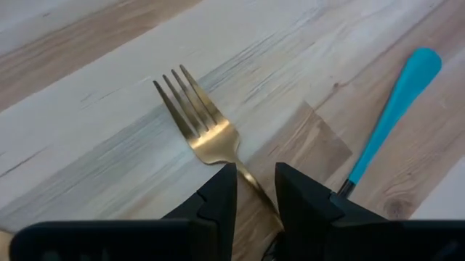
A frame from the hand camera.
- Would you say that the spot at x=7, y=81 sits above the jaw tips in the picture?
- Yes
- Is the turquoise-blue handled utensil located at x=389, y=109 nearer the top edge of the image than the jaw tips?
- Yes
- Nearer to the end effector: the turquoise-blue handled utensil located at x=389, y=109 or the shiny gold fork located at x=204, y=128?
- The shiny gold fork
